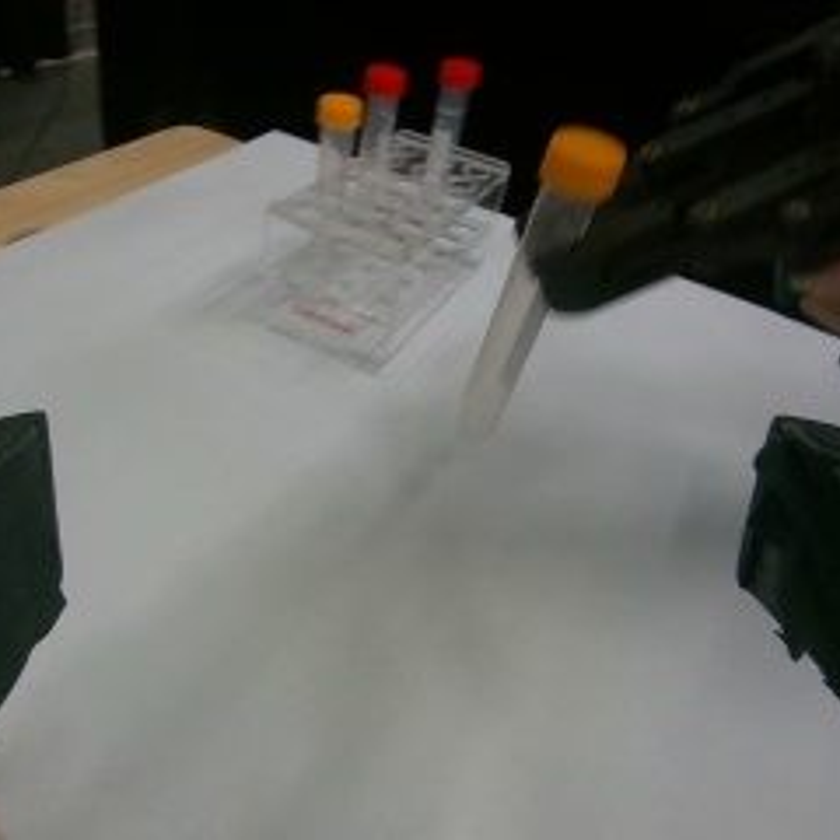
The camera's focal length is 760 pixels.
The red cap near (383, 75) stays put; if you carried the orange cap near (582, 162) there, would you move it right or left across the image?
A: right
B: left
B
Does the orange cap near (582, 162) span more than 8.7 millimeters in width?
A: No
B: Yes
B
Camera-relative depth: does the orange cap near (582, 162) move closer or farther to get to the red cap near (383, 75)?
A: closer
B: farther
B
